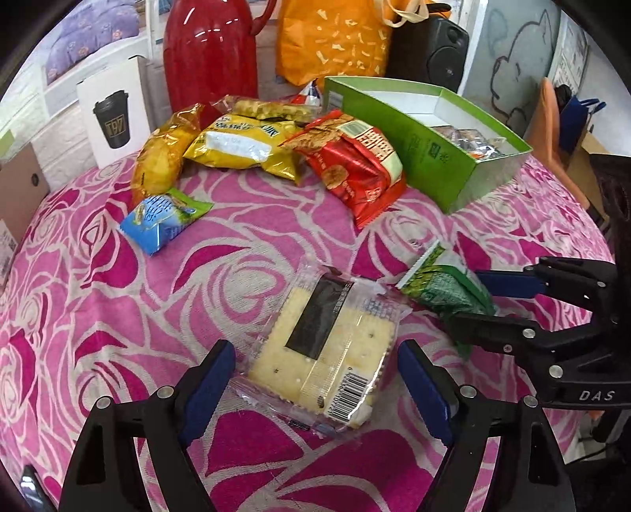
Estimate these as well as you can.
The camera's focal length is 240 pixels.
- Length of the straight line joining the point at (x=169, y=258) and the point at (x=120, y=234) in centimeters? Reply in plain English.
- As the crow flies, the point at (x=169, y=258) to the point at (x=120, y=234) is 6.5 centimetres.
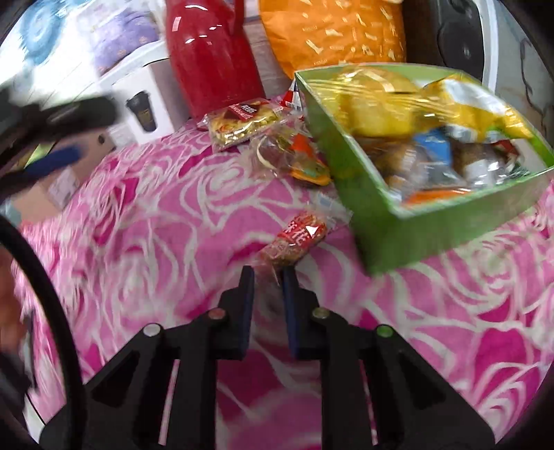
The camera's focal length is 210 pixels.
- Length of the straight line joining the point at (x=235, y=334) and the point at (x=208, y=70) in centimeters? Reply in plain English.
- As the crow flies, the point at (x=235, y=334) to the point at (x=208, y=70) is 32.8 centimetres.
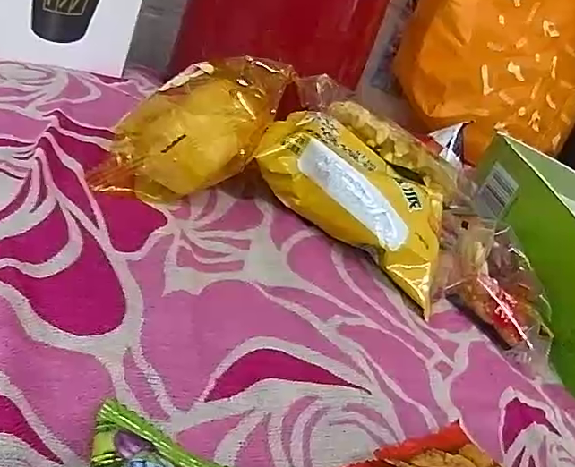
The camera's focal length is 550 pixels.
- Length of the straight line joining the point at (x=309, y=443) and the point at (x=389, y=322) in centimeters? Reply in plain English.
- As the crow flies, the point at (x=309, y=443) to the point at (x=389, y=322) is 8.5 centimetres.
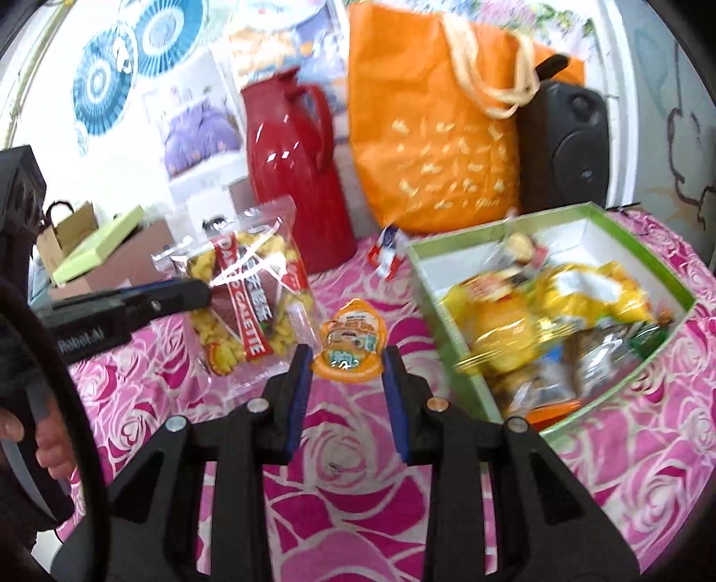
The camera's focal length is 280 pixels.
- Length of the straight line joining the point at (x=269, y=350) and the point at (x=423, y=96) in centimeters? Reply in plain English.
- As the crow flies, the point at (x=269, y=350) to the point at (x=423, y=96) is 34.1 centimetres.
